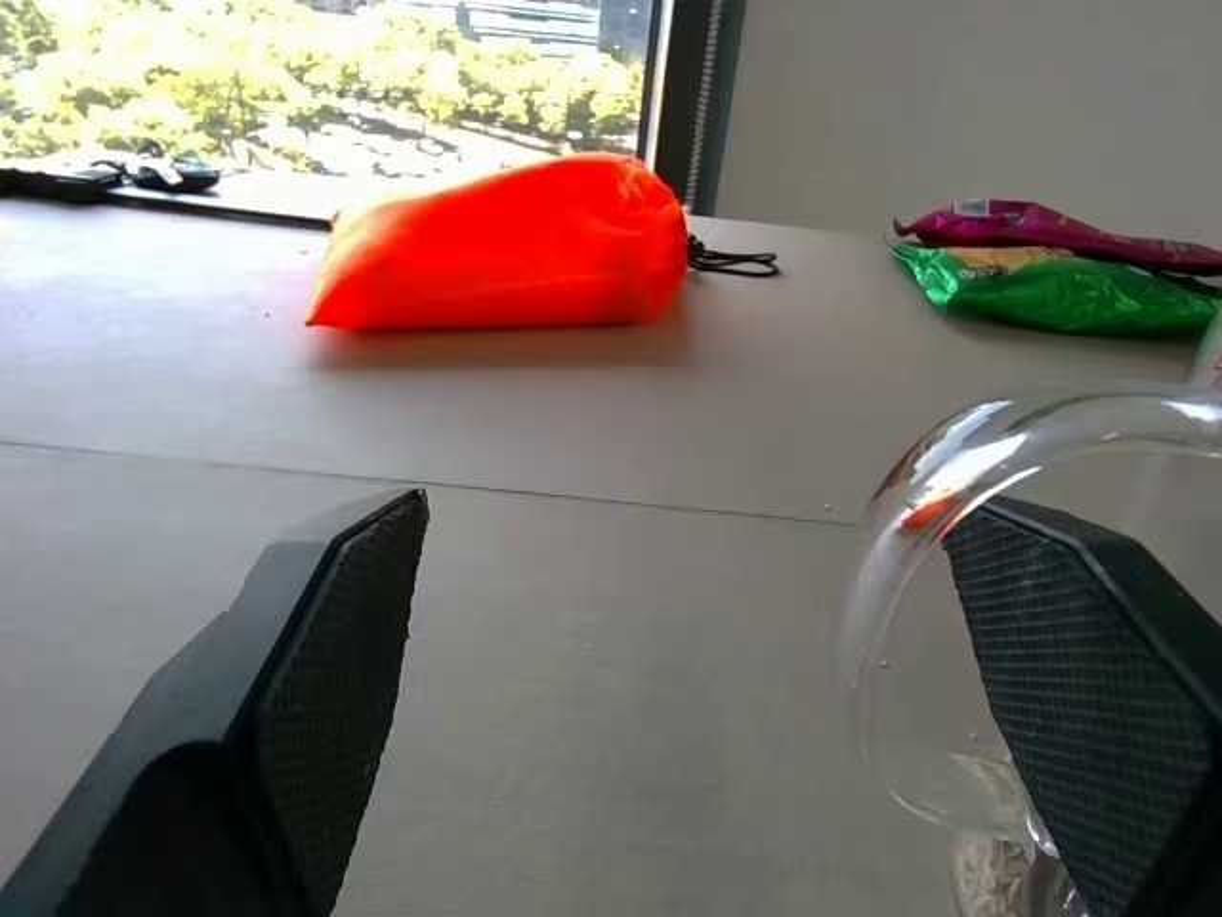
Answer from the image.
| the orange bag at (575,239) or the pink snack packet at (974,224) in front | The orange bag. |
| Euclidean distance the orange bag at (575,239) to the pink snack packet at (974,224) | 28.6 cm. |
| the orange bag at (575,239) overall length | 15.1 cm. |
